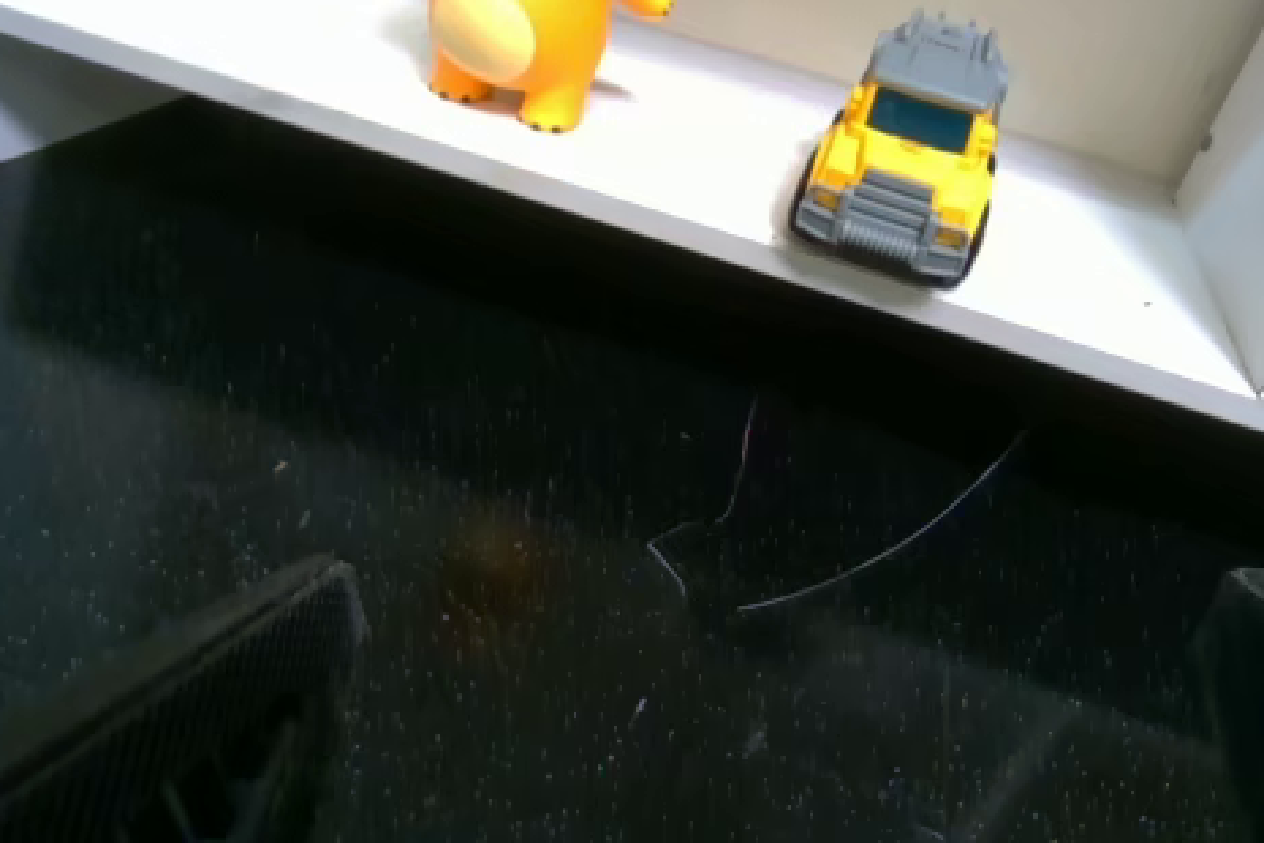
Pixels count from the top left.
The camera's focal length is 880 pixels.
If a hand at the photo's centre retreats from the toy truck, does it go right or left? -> left
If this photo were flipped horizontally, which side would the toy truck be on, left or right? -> left
